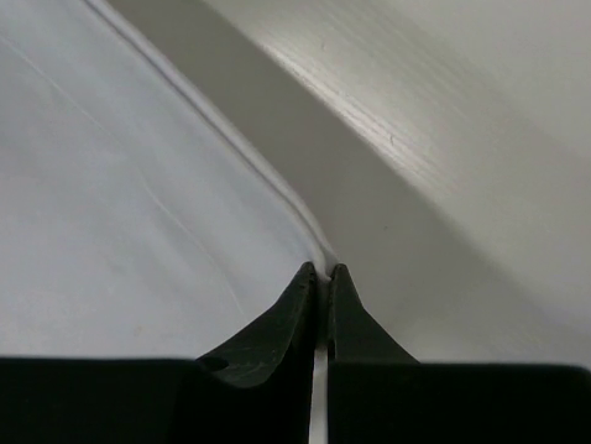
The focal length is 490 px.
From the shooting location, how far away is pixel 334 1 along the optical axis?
9.87 inches

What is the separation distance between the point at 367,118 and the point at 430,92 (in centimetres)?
3.4

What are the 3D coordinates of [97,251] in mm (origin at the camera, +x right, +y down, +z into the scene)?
(-124, 18, 318)

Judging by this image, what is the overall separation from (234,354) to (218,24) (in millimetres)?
240

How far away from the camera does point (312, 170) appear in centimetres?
26.3

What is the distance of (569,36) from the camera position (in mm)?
209

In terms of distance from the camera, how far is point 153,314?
12.18 inches

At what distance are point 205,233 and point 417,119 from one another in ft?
0.433

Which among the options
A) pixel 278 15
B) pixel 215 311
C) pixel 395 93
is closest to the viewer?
pixel 395 93

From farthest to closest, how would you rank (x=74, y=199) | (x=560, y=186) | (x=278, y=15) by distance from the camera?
(x=74, y=199)
(x=278, y=15)
(x=560, y=186)

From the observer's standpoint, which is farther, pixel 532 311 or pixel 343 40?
pixel 343 40

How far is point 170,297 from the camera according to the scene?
30.3 centimetres

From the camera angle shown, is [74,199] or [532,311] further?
[74,199]

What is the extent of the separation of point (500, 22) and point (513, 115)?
0.147 feet

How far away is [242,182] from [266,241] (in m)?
0.034

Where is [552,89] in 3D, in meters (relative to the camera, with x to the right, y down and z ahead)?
(0.120, -0.062, 0.214)

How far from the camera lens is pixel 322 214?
262 mm

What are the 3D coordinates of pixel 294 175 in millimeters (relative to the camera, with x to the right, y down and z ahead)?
(0, -26, 267)

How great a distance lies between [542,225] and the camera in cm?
22.0

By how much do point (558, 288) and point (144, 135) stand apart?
23.3 cm

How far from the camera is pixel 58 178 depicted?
0.317 meters

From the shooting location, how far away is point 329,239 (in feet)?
0.861

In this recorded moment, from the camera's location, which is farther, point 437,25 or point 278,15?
point 278,15
